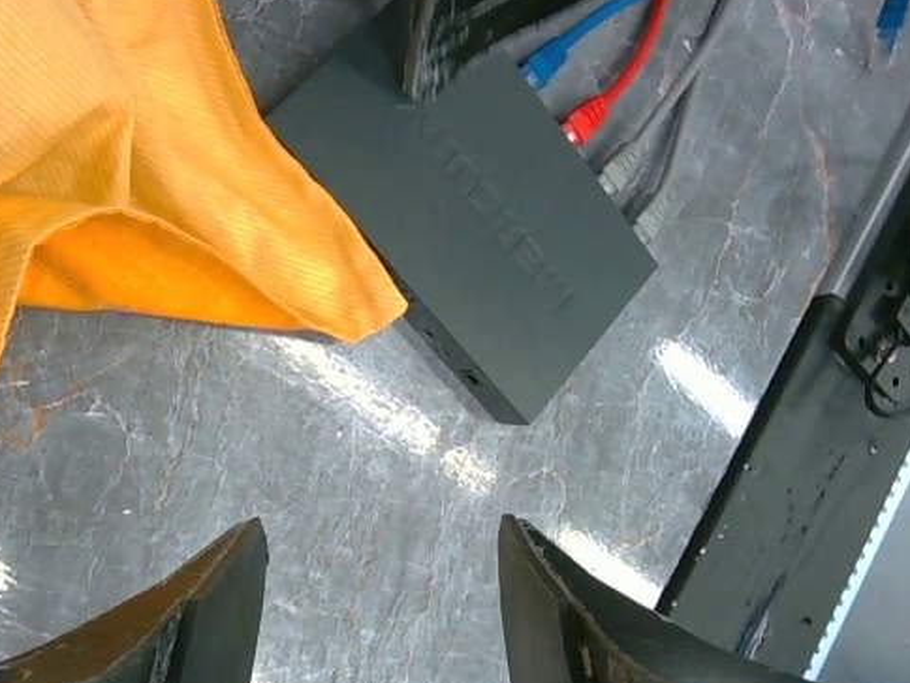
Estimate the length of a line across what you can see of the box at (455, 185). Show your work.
Real size ≈ 15.9 cm
Edge pixels: (346, 37), (584, 359)
Size in the image = √((584 - 346)² + (359 - 37)²) = 400 px
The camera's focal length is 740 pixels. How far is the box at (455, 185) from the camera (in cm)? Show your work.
Distance from the camera = focal length · real size / size in the image = 740 · 15.9 / 400 = 29.4 cm
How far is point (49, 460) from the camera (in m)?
0.261
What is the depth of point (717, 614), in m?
0.400
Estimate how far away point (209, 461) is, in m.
0.284
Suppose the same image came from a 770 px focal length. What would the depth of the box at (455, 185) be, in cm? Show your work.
Distance from the camera = focal length · real size / size in the image = 770 · 15.9 / 400 = 30.6 cm
